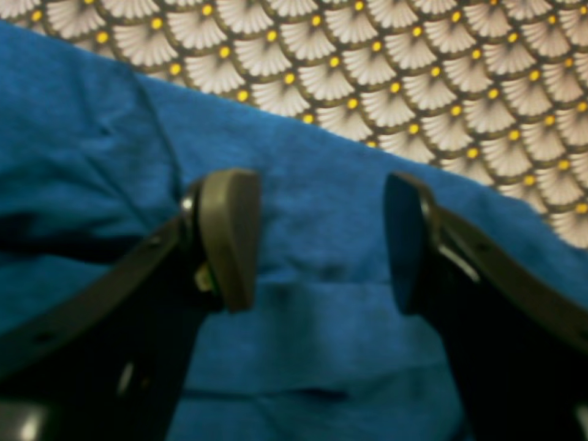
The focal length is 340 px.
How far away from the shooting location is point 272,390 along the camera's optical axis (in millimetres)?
145

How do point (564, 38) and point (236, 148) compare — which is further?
point (564, 38)

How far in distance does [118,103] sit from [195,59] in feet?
0.153

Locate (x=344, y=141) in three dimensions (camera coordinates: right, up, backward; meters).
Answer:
(0.027, 0.042, -0.176)

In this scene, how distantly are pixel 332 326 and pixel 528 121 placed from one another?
0.167m

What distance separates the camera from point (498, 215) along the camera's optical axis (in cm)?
16.3

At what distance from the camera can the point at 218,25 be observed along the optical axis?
0.611ft

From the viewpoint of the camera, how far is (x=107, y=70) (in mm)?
168

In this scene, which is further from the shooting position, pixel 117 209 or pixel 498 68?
pixel 498 68

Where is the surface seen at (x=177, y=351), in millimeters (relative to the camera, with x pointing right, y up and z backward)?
(-28, -31, -83)

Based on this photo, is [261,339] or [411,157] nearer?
[261,339]

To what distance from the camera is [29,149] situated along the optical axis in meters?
0.161

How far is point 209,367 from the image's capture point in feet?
0.482

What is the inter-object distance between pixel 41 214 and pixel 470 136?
0.218 m

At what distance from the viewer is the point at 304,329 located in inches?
5.57

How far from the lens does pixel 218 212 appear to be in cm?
8.2

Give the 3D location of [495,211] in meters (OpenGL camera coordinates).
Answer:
(0.103, 0.005, -0.163)

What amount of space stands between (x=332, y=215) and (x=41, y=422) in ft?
0.451

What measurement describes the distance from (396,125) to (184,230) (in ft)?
0.469

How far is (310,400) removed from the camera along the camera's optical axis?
14.6cm

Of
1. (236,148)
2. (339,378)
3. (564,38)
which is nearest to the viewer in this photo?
(339,378)

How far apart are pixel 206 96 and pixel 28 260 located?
0.110m

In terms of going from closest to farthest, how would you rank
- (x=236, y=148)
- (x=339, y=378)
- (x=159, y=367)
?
(x=159, y=367), (x=339, y=378), (x=236, y=148)
